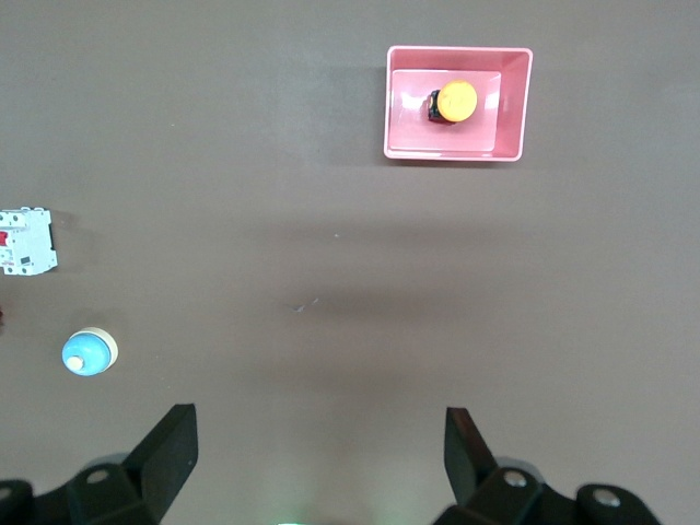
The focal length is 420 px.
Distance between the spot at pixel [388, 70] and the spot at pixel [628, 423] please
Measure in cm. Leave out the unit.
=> 58.4
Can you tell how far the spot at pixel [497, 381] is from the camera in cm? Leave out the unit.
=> 58.8
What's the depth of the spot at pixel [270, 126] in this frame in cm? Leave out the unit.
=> 50.6
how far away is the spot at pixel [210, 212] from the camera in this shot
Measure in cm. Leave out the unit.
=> 53.4
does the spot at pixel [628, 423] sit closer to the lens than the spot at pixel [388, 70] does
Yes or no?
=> No.
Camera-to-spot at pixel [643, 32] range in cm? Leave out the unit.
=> 47.2
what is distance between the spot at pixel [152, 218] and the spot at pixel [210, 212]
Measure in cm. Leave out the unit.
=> 7.6
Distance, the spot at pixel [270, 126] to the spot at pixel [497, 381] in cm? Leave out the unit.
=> 45.2
